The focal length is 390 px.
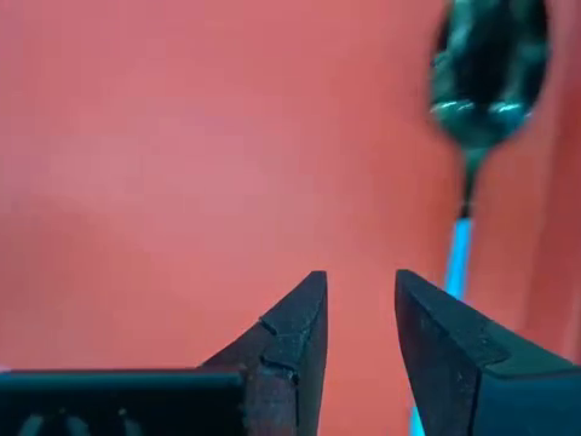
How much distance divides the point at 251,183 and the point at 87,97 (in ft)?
0.384

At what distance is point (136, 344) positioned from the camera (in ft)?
0.841

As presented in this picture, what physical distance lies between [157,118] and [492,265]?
0.187 m

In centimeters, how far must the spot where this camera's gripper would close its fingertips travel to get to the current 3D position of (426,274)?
8.0

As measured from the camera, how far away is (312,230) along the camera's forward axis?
196mm

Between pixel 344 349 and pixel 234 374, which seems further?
pixel 344 349

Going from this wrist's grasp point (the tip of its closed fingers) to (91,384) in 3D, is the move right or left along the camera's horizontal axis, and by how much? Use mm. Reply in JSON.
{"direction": "left", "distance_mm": 38}

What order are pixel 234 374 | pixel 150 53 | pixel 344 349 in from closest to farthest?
pixel 234 374
pixel 344 349
pixel 150 53

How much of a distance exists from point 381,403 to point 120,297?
17.0 cm

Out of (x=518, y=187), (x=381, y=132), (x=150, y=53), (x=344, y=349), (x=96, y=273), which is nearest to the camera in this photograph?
(x=518, y=187)

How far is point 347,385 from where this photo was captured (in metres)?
0.201

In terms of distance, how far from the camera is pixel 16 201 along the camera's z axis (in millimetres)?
279

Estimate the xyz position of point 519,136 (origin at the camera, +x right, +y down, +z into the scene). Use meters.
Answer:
(0.093, -0.033, 0.151)

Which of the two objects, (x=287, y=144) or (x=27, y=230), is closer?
(x=287, y=144)

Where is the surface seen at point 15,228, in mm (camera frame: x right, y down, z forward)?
(-187, 7, 284)

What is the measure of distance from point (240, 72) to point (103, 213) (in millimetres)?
124

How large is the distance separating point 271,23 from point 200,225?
11.0cm

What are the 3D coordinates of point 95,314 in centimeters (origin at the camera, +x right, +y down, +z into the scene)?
(-12.6, 6.3, 26.7)

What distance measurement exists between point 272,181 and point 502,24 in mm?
119

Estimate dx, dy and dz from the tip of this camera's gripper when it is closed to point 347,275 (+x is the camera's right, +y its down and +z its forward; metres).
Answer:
(0.008, 0.009, 0.084)

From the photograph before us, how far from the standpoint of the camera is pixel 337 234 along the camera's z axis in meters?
0.190

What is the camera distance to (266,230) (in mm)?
206

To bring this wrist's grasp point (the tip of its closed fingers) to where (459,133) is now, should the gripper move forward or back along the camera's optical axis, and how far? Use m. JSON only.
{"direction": "forward", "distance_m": 0.044}

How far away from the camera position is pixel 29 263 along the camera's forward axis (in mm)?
284

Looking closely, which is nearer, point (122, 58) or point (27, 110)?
point (122, 58)

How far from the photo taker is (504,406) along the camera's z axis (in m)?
0.051

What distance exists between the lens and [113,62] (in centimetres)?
23.0
